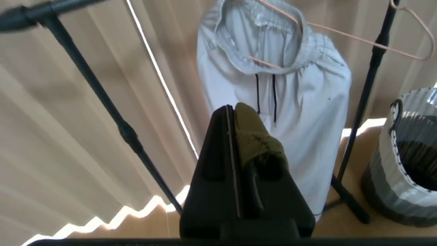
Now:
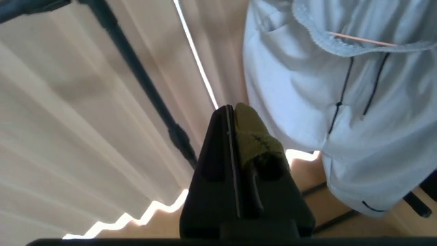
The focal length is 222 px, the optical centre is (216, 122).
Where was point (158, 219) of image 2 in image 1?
[128, 224]
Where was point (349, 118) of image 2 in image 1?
[270, 125]
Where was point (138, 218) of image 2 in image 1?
[108, 222]
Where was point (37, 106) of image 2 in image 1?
[14, 104]
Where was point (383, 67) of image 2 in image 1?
[275, 84]
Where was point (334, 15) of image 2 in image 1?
[252, 43]
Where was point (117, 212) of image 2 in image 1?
[88, 215]
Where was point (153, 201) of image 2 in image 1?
[124, 206]
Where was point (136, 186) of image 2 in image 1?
[106, 187]
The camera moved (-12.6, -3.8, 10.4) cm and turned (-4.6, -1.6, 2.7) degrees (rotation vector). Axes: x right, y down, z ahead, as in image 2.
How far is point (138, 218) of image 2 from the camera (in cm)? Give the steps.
In image 1: (108, 222)
Lens distortion: small
Without the rotation = (108, 222) rotated by (4.6, 1.6, -2.7) degrees = (123, 205)
Shift in x = 123 - 138 = -15 px
Pixels from centre = 123 - 216 = -93 px
Depth = (focal length * move right - pixels from centre * move ahead) / shift = (222 * (-12.6) - (-93) * 10.4) / (-15) = (-2797.2 - (-967.2)) / (-15) = -1830 / (-15) = 122.0 cm
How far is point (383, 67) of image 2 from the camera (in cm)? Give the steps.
In image 1: (275, 84)
Lens distortion: small
Without the rotation = (275, 84) rotated by (4.6, 1.6, -2.7) degrees = (280, 62)
Shift in x = 280 - 383 = -103 px
Pixels from centre = 280 - 216 = 64 px
Depth = (focal length * move right - pixels from centre * move ahead) / shift = (222 * (-12.6) - 64 * 10.4) / (-103) = (-2797.2 - 665.6) / (-103) = -3462.8 / (-103) = 33.6 cm
